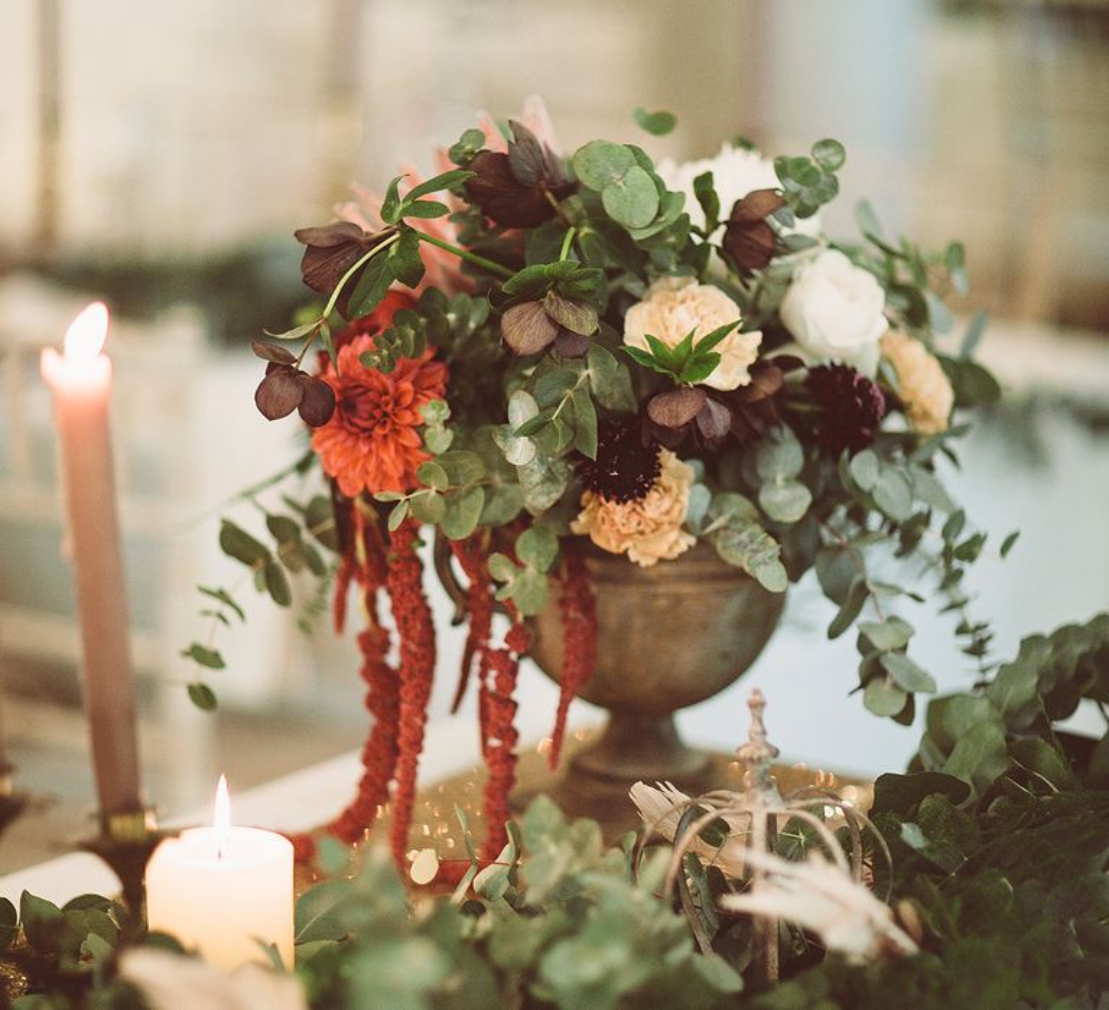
I want to know how far the hanging red amaranthus located at (374,675) is from the camera. [inches] 48.8 inches.
Depth of the brass candle holder located at (129,856) from the viewer, in inches? 43.9 inches.
Let me know the depth of the footed urn vase located at (654,670). [inches] 48.5 inches.
If I'm looking through this camera, how far away is the floral arrangement located at (608,413), in inches? 45.9 inches.
I'd like the distance from the camera to the point at (546,827). [inches] 35.6 inches.
